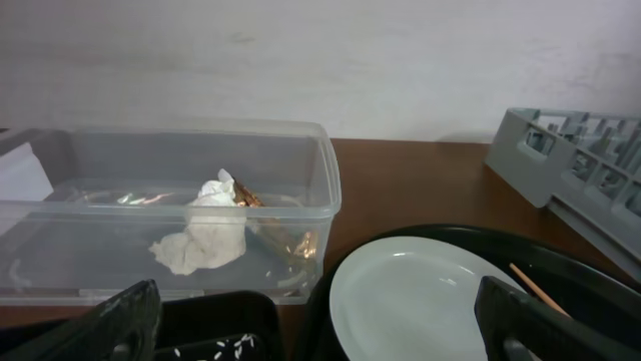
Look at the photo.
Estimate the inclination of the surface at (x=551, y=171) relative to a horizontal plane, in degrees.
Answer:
85 degrees
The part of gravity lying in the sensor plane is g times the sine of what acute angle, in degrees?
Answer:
60 degrees
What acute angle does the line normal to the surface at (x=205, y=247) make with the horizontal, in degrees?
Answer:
1 degree
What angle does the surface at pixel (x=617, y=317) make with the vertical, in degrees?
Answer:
88 degrees
